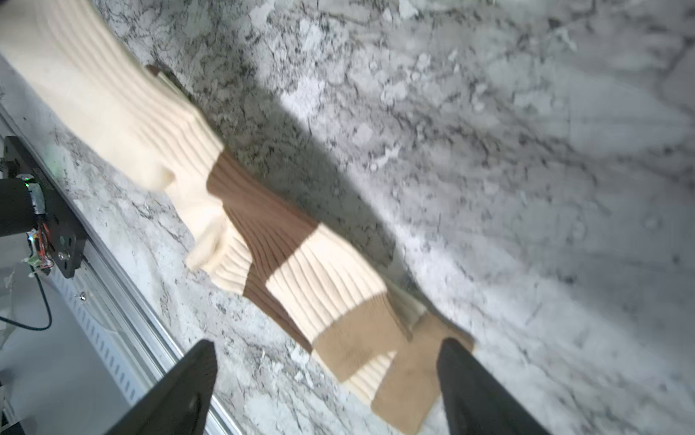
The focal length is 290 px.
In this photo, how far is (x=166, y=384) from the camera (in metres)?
0.074

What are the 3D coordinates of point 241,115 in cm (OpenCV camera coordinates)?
(-7.5, -6.7, 19.2)

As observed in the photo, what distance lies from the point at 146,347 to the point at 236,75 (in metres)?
0.271

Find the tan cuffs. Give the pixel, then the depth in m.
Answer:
(398, 372), 0.167 m

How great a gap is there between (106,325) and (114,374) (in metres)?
0.055

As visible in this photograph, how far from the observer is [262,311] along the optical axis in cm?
21.3

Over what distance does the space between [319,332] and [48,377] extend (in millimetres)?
514

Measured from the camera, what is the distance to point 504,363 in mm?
153

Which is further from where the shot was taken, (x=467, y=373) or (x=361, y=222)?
(x=361, y=222)

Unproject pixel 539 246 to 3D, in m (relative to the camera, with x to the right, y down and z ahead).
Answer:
(0.086, 0.012, 0.138)

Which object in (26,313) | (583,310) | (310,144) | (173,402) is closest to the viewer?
(173,402)

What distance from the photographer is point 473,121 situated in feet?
0.454

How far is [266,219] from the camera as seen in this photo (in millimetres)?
163

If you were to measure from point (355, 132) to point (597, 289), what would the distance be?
0.130 m

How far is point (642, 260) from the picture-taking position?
125 millimetres

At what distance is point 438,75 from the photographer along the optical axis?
140 mm

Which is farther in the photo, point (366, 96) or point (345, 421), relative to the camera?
point (345, 421)

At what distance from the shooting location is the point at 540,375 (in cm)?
14.8
